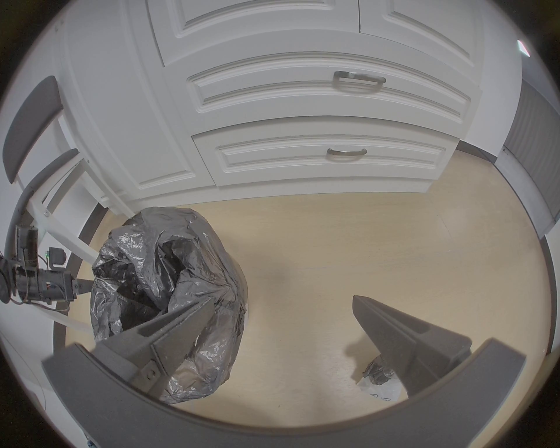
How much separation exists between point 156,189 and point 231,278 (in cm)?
56.7

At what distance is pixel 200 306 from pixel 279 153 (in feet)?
1.26

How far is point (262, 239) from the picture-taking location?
0.43m

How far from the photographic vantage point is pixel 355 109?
25.9cm

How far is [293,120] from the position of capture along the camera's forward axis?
11.84 inches

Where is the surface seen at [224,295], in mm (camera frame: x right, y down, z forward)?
(-46, 59, 115)

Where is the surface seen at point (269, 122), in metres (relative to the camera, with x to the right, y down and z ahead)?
(-0.023, -0.232, 0.306)

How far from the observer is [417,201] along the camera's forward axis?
0.44 meters

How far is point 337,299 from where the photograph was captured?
1.025ft

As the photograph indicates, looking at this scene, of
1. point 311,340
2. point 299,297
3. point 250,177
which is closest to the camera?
point 311,340

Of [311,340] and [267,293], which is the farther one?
[267,293]

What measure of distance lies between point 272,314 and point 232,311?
24.1 centimetres

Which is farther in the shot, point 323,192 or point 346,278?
point 323,192

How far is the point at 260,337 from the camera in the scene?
286 mm

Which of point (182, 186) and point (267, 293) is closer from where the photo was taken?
point (267, 293)

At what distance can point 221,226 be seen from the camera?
477 millimetres

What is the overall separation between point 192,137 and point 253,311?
0.46 m

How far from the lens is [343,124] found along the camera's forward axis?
299 mm

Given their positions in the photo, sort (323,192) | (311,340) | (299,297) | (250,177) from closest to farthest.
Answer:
1. (311,340)
2. (299,297)
3. (250,177)
4. (323,192)

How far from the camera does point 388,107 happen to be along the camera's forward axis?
23.9 cm

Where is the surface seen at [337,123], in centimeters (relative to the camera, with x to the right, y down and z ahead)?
(13.5, -23.3, 29.9)

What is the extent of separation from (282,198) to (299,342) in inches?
16.45

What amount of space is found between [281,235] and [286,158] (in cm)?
21.5
